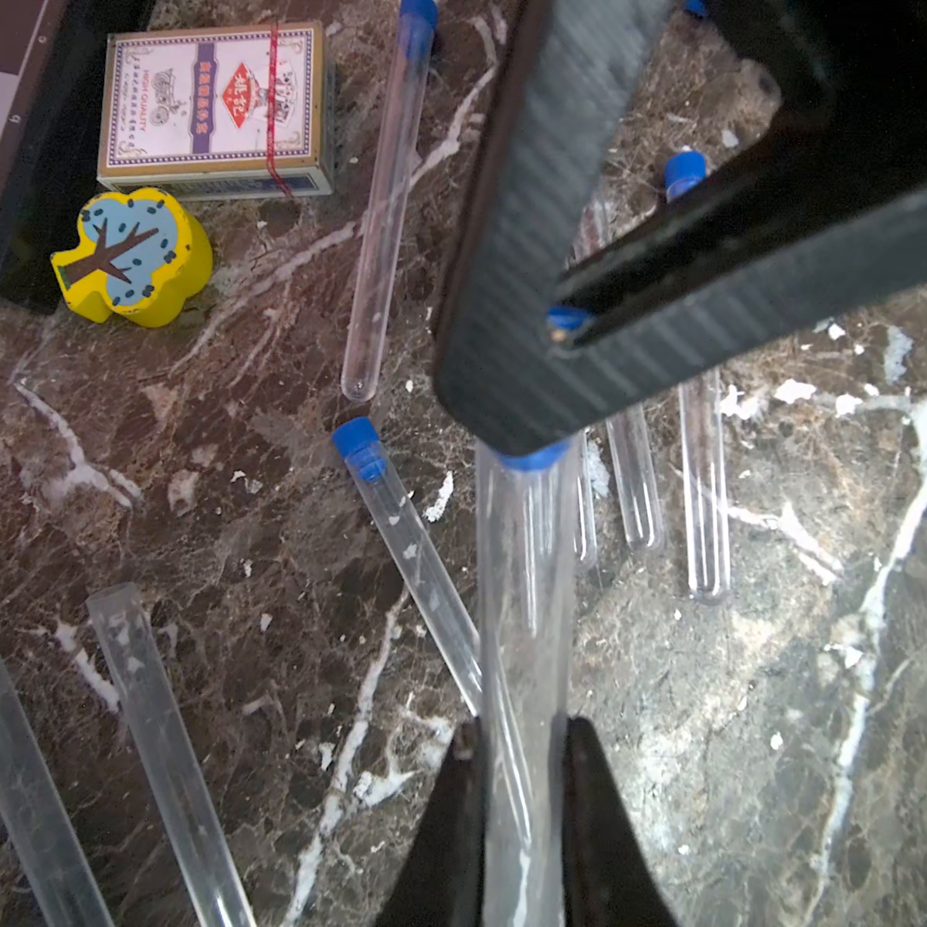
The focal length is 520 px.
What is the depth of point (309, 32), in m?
0.21
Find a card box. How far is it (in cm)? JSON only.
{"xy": [213, 104], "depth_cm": 20.6}
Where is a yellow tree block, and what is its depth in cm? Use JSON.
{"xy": [134, 256], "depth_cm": 20.3}
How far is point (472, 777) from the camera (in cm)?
7.8
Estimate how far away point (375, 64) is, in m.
0.23
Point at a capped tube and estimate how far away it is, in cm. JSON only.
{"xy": [418, 561], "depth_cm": 19.0}
